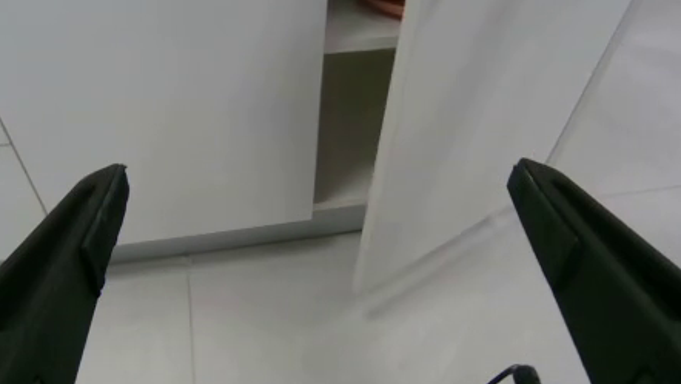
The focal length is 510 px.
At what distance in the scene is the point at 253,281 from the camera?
34.03 inches

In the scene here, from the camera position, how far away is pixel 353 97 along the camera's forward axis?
1.031m

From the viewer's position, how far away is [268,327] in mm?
809

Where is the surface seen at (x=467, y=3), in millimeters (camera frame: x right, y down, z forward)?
(119, -179, 506)

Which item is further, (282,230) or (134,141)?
(282,230)

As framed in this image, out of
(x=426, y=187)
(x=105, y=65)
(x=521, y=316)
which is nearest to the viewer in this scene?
(x=105, y=65)

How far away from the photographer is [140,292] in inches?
32.52

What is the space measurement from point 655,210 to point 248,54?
35.89 inches

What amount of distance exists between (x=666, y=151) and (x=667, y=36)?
1.769ft

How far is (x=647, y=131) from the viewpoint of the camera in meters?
1.263

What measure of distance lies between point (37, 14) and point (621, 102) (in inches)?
51.17

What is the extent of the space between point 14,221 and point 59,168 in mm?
124

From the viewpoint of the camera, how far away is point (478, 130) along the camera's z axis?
26.97 inches

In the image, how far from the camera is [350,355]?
0.793 m

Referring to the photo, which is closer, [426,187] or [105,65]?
[105,65]

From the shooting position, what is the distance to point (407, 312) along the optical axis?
85.7cm

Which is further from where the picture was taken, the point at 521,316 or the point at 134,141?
the point at 521,316

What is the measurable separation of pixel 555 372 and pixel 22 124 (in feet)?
2.737

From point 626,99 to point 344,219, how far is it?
0.849m

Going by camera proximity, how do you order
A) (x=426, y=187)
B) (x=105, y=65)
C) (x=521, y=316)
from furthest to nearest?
1. (x=521, y=316)
2. (x=426, y=187)
3. (x=105, y=65)

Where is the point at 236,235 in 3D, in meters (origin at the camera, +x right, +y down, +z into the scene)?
(-0.186, 0.077, 0.886)

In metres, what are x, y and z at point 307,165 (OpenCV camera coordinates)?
(-0.051, -0.038, 0.753)

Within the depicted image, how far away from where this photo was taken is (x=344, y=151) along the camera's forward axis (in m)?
0.935
